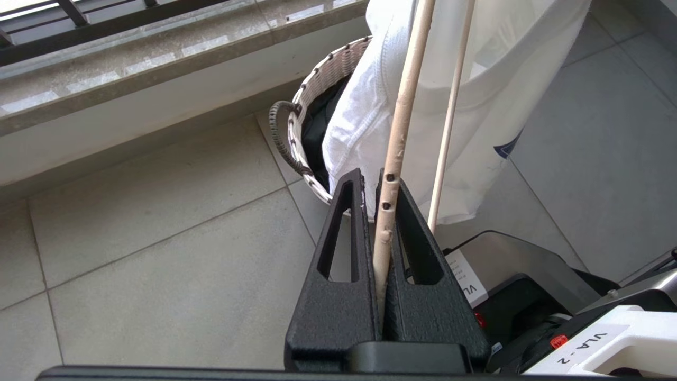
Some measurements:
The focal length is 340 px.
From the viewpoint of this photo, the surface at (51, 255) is 31.6 inches away.
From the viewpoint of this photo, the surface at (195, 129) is 35.5 inches away.
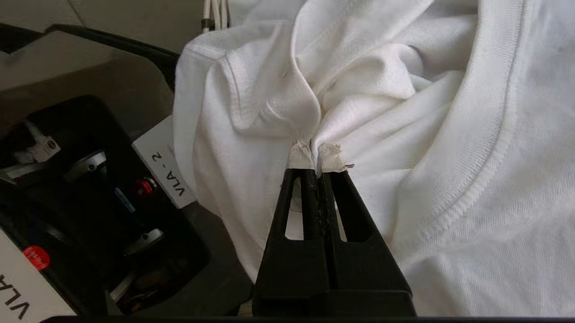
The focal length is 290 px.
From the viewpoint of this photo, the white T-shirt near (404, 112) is 5.1 inches away.
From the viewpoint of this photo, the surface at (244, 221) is 5.7 inches away.
